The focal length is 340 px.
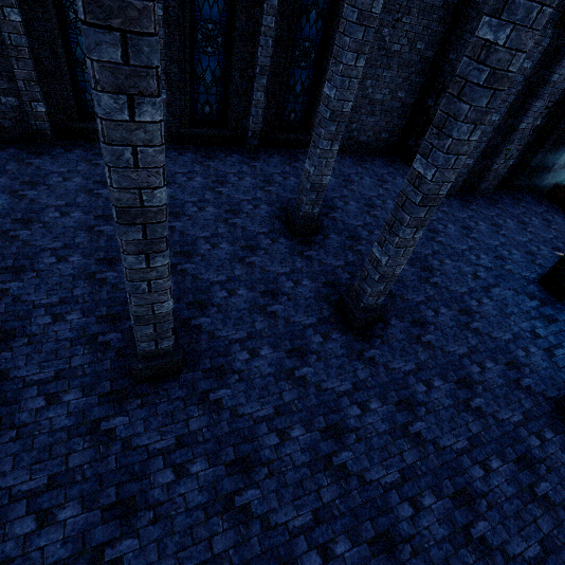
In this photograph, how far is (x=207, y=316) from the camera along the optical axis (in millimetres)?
6499

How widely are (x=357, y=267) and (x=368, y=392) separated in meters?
3.37

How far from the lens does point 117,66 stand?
2.48 metres

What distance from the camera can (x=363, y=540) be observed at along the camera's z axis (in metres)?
4.46

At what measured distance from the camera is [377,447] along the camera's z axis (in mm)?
5344

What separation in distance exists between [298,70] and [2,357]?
35.8 ft

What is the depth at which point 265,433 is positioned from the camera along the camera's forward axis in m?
5.18

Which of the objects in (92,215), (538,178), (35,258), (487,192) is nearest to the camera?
(35,258)

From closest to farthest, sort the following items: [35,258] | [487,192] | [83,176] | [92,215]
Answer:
[35,258] → [92,215] → [83,176] → [487,192]

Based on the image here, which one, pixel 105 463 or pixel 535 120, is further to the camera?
pixel 535 120

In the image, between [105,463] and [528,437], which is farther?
[528,437]

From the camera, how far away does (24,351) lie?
17.7ft

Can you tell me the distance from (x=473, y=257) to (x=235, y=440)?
27.9ft

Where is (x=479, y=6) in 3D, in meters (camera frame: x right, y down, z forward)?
(6.18, -8.61, 10.18)

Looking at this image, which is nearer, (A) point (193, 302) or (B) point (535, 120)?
(A) point (193, 302)

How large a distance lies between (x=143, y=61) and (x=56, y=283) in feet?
17.2

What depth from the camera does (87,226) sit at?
24.9 ft

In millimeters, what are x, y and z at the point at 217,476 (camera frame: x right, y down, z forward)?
(-872, 2627, 4675)

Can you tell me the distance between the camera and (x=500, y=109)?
402 inches

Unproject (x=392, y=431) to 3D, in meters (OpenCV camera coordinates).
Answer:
(1.82, 2.45, 5.57)

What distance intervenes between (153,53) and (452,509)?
6.52 m

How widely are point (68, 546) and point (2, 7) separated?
10.2 meters

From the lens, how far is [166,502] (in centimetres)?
438
